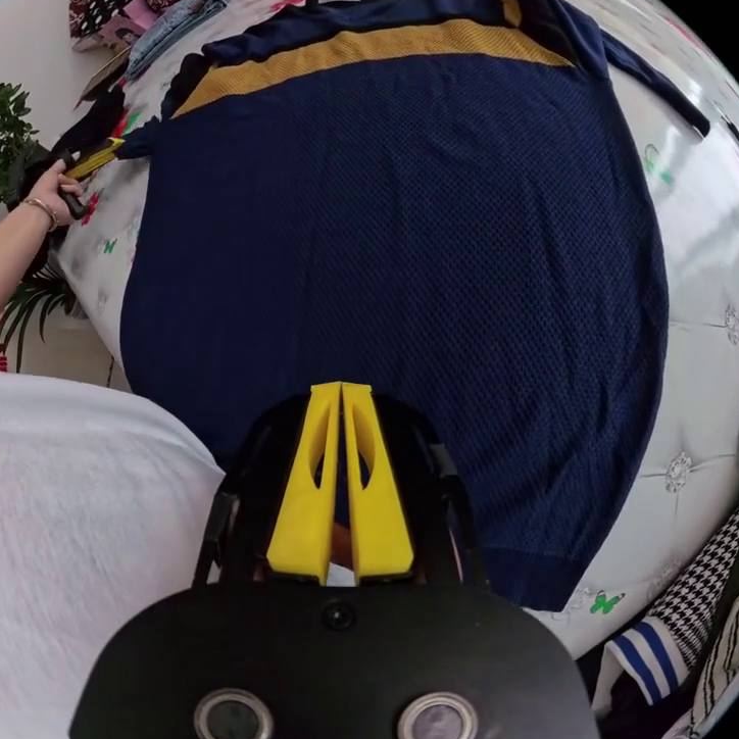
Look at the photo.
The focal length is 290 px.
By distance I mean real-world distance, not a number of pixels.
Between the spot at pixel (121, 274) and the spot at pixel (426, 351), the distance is 0.44m.
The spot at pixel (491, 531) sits 0.19m from the camera.
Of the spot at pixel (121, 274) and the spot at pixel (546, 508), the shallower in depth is the spot at pixel (546, 508).
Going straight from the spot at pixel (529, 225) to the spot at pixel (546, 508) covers 0.21m.
